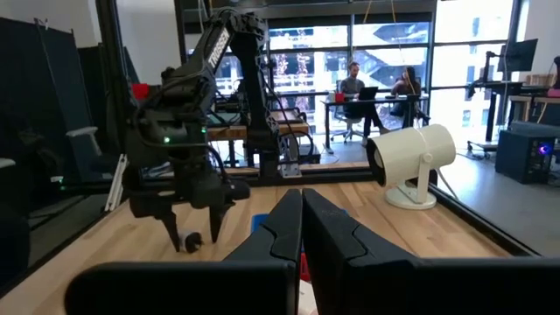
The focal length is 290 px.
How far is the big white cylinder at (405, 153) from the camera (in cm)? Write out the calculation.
Actual size: about 15.3 cm
Endpoints: (376, 162), (453, 141)
Apparent size = sqrt((453 - 376)^2 + (162 - 141)^2) = 80 px
Distance from the camera = focal length * actual size / apparent size = 290 * 15.3 / 80 = 55.5 cm
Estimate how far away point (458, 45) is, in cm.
407.6
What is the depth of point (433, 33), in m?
4.014
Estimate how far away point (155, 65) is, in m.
3.576
